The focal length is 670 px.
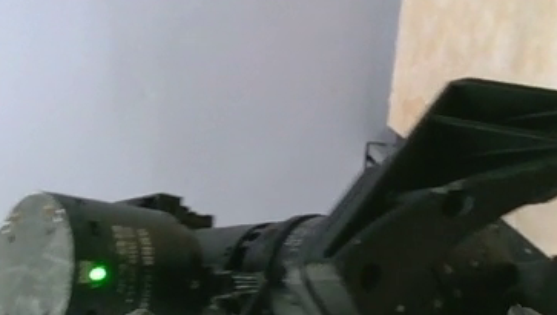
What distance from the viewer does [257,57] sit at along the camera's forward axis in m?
0.700

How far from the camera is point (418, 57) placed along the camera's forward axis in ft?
1.872

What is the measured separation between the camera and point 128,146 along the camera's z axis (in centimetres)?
71.2

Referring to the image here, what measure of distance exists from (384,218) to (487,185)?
32 mm

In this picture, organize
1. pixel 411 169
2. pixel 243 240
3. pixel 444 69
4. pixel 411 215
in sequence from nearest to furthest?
pixel 411 215 < pixel 411 169 < pixel 243 240 < pixel 444 69

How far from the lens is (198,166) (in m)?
0.723

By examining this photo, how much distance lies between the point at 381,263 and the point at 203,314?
0.314 ft

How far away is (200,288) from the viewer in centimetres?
24.1

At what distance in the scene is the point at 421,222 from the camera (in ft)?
0.584

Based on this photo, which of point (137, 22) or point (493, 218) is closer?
point (493, 218)

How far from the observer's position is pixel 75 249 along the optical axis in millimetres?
206

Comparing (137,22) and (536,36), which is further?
(137,22)

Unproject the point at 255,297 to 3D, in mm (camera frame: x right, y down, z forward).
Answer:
(-8, 50, 236)

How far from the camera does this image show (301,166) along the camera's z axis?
2.401 feet

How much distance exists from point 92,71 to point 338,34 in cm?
24.9

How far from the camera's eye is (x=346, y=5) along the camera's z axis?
69.4cm

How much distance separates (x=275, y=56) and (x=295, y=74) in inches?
1.09

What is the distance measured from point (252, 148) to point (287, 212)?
8.2 cm

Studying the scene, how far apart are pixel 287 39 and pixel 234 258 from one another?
1.551ft

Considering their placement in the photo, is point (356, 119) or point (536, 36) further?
point (356, 119)

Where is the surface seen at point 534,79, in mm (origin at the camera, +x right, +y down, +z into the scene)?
(142, -43, 360)

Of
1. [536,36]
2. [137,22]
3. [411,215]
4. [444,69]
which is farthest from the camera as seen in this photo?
[137,22]

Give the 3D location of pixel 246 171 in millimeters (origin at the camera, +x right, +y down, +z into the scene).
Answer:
(-33, 16, 729)
